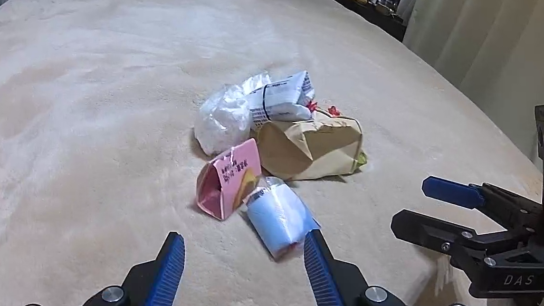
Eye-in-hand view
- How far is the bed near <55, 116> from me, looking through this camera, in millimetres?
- 227 mm.
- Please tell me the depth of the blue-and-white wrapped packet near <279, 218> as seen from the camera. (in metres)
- 0.194 m.
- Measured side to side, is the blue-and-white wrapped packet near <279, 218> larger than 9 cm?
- Nope.
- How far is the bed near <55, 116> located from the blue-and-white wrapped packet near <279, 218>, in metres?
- 0.217 m.
